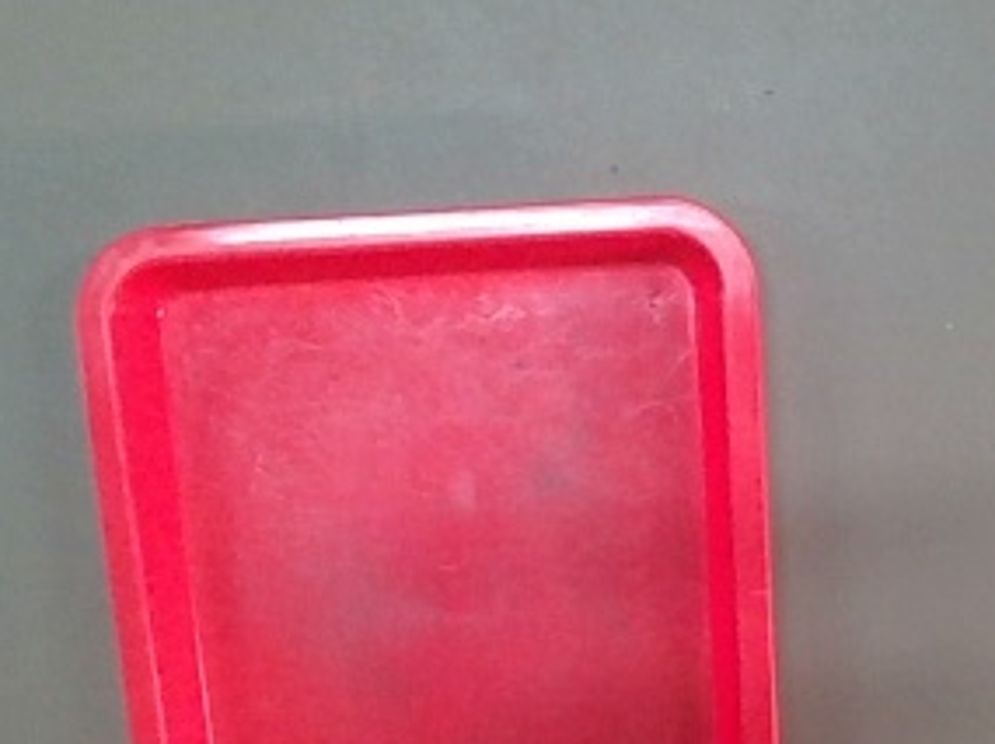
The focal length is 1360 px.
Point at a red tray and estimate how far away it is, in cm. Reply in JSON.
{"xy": [434, 459], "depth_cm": 56.3}
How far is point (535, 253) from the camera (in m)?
0.537
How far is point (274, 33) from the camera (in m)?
0.529
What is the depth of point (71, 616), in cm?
57.3
